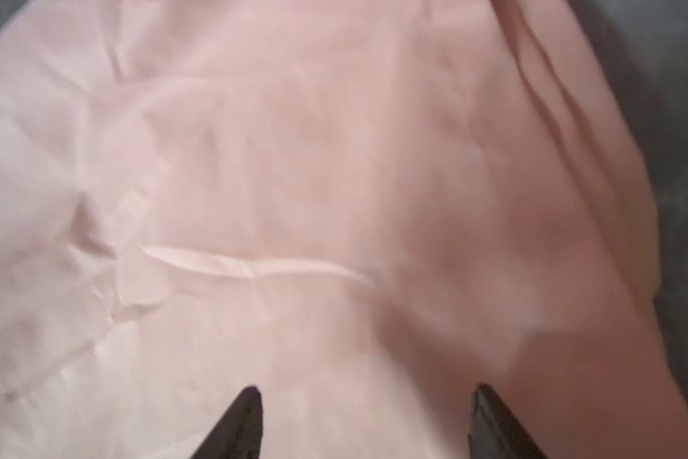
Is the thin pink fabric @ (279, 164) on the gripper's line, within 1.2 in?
no
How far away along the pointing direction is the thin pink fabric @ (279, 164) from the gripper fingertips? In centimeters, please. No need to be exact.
7 cm
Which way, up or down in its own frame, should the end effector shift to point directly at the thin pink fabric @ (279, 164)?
up
